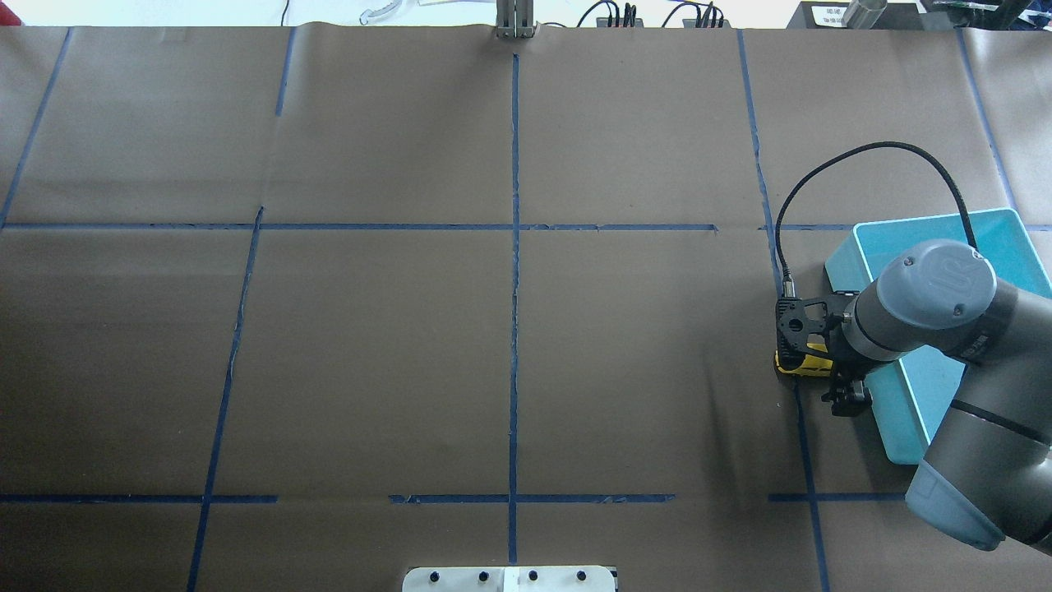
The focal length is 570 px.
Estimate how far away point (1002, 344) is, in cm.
48.6
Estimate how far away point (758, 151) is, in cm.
94.8
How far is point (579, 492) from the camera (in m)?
0.760
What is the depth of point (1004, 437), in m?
0.476
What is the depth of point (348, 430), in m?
0.789
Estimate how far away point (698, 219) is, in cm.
90.2
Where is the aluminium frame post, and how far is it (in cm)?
(514, 18), 99.0 cm
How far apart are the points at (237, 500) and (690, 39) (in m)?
1.029
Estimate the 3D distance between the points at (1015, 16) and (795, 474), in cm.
104.7
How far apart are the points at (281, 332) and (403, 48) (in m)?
0.546
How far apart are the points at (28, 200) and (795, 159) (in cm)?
122.4
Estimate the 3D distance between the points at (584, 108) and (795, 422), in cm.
59.4
